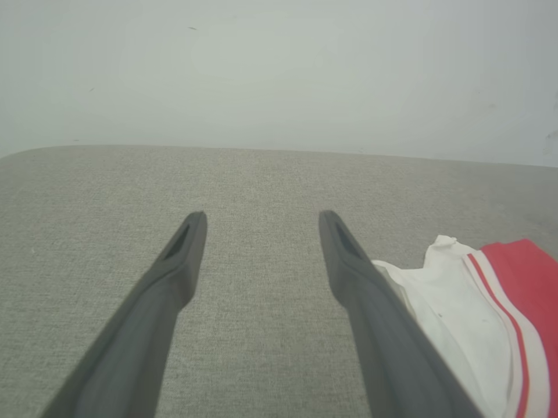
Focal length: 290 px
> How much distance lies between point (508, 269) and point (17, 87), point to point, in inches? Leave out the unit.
31.9
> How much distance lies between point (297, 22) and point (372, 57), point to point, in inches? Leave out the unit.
6.3
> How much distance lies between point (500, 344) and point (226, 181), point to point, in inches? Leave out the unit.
11.5
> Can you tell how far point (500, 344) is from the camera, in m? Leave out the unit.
0.182
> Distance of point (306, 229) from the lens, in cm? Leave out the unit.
28.3
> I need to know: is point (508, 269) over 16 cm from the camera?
yes
